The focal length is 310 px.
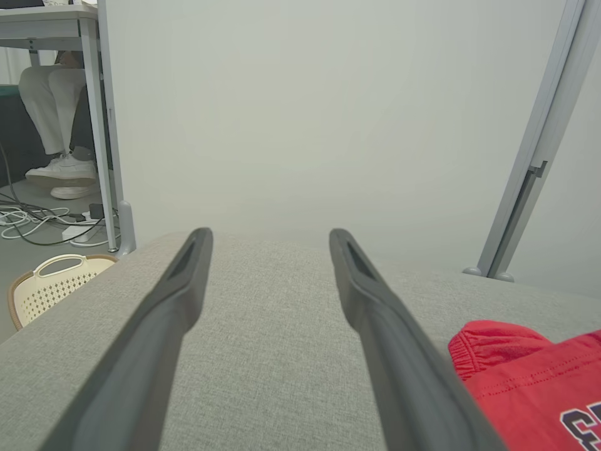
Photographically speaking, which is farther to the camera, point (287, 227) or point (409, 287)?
point (287, 227)

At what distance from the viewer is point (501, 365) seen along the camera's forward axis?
23.1cm

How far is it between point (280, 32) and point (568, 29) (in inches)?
21.01

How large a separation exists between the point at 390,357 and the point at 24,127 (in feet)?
7.152

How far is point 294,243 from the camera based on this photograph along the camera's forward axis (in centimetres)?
49.3

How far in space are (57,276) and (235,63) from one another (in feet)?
2.247

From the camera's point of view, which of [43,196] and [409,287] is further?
[43,196]

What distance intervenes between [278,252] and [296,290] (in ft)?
0.348

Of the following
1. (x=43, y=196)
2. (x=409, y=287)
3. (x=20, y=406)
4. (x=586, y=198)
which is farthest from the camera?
(x=43, y=196)

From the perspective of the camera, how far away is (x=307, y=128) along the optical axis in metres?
0.697

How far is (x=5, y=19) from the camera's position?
85.4 cm

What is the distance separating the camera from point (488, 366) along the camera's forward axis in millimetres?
237

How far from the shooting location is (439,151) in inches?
26.00

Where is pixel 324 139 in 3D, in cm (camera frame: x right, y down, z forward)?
(5.5, -19.5, 69.9)

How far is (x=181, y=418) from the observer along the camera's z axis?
217mm

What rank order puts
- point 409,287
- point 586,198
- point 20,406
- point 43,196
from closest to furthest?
point 20,406 < point 409,287 < point 586,198 < point 43,196

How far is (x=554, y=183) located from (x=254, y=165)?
2.127ft

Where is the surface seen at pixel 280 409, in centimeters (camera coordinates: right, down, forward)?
(-1.5, 13.8, 23.0)

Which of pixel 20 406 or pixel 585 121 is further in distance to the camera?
pixel 585 121

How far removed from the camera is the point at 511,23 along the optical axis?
552mm

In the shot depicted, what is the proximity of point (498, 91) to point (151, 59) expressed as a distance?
0.767 metres

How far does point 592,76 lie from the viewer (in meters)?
0.558

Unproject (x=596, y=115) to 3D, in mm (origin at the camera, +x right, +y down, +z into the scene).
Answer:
(558, -207, 579)
